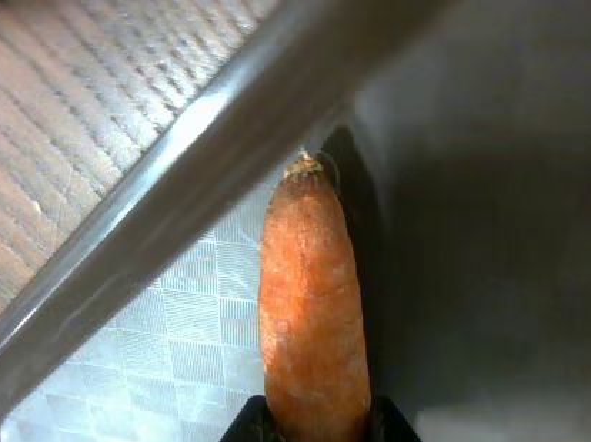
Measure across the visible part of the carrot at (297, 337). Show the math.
Physical size ≈ 1.8 cm
Endpoints: (262, 341), (361, 331)
Size in the image = √((361 - 262)² + (341 - 331)²) = 100 px
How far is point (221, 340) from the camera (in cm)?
10.0
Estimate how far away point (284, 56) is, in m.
0.071
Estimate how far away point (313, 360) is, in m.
0.078
